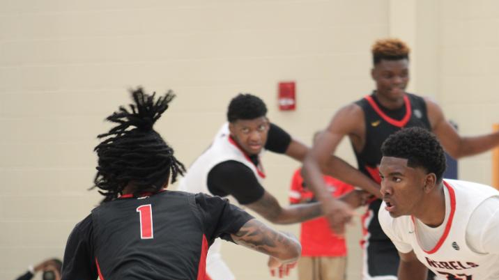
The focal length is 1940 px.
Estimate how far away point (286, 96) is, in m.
18.609
